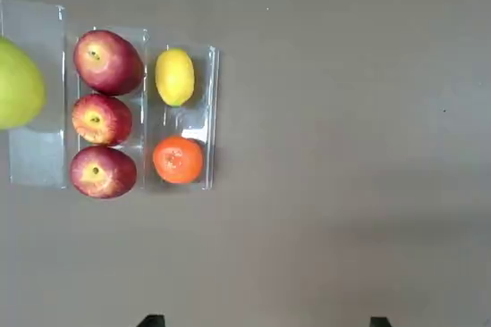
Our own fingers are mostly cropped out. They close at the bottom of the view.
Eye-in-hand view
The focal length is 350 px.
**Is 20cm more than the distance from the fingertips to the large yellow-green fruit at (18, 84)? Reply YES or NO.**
NO

